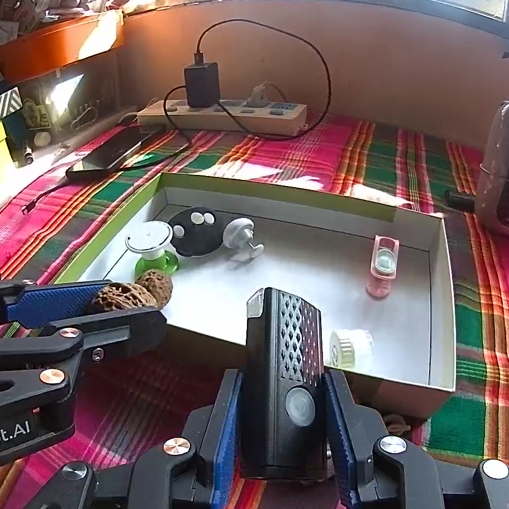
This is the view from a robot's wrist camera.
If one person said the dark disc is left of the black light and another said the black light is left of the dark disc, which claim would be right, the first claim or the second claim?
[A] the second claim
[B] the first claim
B
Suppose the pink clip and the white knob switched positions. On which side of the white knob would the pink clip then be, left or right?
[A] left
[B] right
A
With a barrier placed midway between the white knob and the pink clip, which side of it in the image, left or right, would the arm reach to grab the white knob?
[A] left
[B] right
A
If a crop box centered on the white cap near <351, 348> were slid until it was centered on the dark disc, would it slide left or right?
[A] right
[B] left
B
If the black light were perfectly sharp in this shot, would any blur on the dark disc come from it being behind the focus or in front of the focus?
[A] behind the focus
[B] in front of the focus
A
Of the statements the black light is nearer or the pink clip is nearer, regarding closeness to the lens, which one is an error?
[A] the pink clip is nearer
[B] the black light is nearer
A
